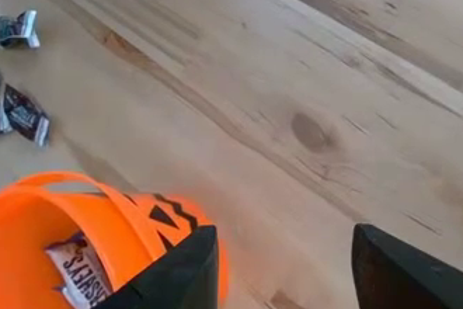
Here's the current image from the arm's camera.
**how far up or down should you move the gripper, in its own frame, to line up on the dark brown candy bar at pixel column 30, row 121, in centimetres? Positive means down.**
5.1

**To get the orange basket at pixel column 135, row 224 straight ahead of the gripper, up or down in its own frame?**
down

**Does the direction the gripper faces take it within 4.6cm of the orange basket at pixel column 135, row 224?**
no

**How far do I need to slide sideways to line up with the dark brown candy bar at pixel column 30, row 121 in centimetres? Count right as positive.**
-21.0

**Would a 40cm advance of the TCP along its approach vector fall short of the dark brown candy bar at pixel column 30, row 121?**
no

